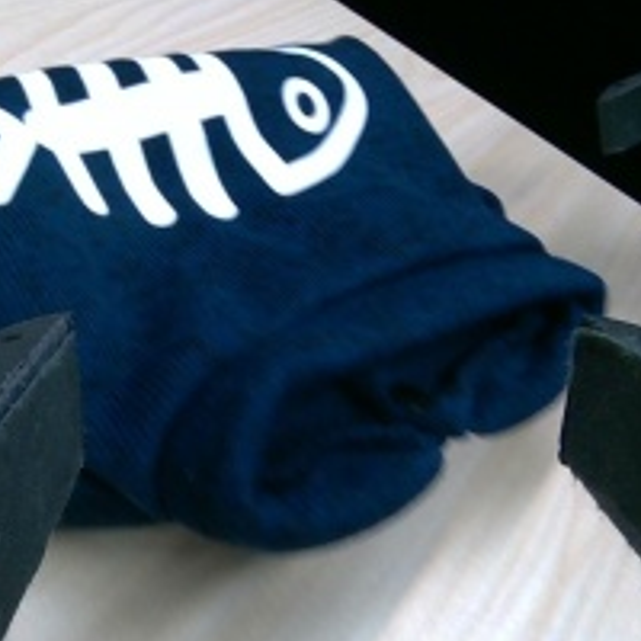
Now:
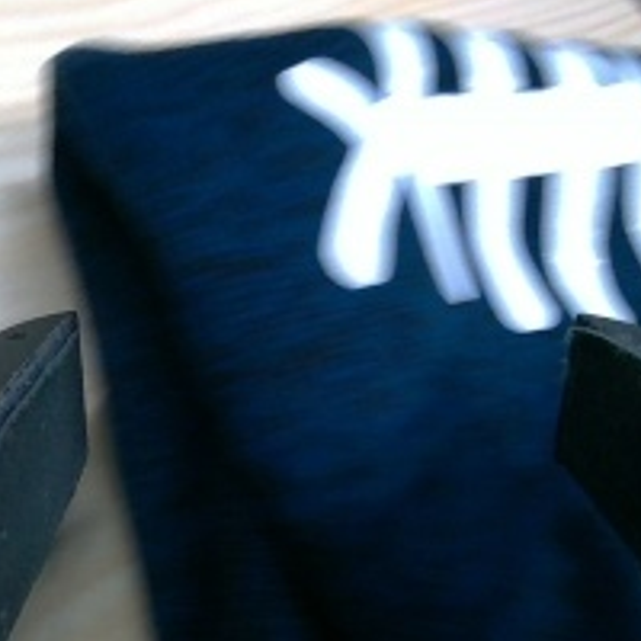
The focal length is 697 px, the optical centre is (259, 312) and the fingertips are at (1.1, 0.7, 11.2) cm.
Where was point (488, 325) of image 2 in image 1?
[135, 230]
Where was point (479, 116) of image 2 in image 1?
[99, 109]
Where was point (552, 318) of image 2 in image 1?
[176, 216]
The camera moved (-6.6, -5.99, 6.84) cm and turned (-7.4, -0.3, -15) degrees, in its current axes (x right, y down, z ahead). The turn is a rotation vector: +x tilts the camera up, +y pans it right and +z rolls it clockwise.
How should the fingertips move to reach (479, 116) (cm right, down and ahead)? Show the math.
In image 1: (99, 109)
Lens distortion: small
With the camera's turn undone = (99, 109) rotated by (7.4, 0.3, 15) degrees = (168, -28)
Parallax in x = 168 - 479 = -311 px
Pixels from centre = 168 - 259 = -91 px
Depth = (focal length * move right - pixels from centre * move ahead) / parallax = (697 * (-6.6) - (-91) * 6.84) / (-311) = (-4600.2 - (-622.44)) / (-311) = -3977.76 / (-311) = 12.8 cm
Right of the camera = (x - centre x) * depth / focal length = (479 - 259) * 12.8 / 697 = 4.0 cm
Down from the camera = (y - centre y) * depth / focal length = (116 - 312) * 12.8 / 697 = -3.6 cm
Offset = (right, down, depth) - fingertips = (4.0, -3.6, 12.8) - (1.1, 0.7, 11.2) = (2.9, -4.3, 1.6) cm
Between the fingers? no
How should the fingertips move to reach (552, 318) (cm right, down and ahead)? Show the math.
In image 1: (176, 216)
Lens distortion: small
With the camera's turn undone = (176, 216) rotated by (7.4, 0.3, 15) degrees = (218, 105)
Parallax in x = 218 - 552 = -334 px
Pixels from centre = 218 - 259 = -41 px
Depth = (focal length * move right - pixels from centre * move ahead) / parallax = (697 * (-6.6) - (-41) * 6.84) / (-334) = (-4600.2 - (-280.44)) / (-334) = -4319.76 / (-334) = 12.9 cm
Right of the camera = (x - centre x) * depth / focal length = (552 - 259) * 12.9 / 697 = 5.4 cm
Down from the camera = (y - centre y) * depth / focal length = (318 - 312) * 12.9 / 697 = 0.1 cm
Offset = (right, down, depth) - fingertips = (5.4, 0.1, 12.9) - (1.1, 0.7, 11.2) = (4.3, -0.6, 1.7) cm
Between the fingers? no
